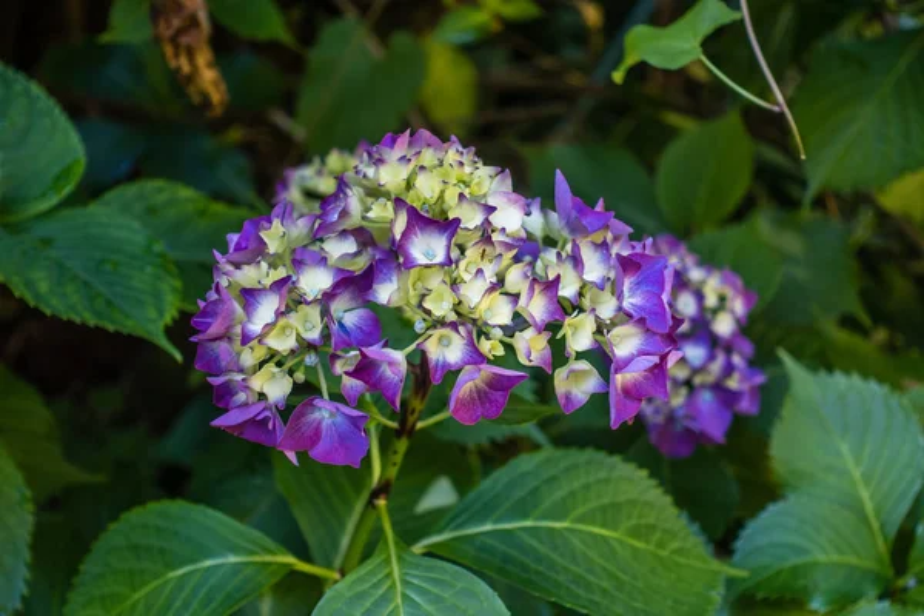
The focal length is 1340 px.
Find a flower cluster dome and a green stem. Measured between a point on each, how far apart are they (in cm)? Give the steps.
Flower cluster dome: at (438, 284), depth ≈ 38.1 cm
Green stem: at (388, 467), depth ≈ 44.0 cm
Difference in the image plane ≈ 6.2 cm
Depth difference = 44.0 − 38.1 = 5.9 cm
Straight-line distance = √(difference in the image plane² + depth difference²) = √(6.2² + 5.9²) = 8.6 cm
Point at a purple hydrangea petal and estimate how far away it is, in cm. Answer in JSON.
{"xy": [327, 433], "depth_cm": 38.2}
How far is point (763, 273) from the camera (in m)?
0.62
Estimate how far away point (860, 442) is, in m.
0.53
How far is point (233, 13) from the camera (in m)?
0.64
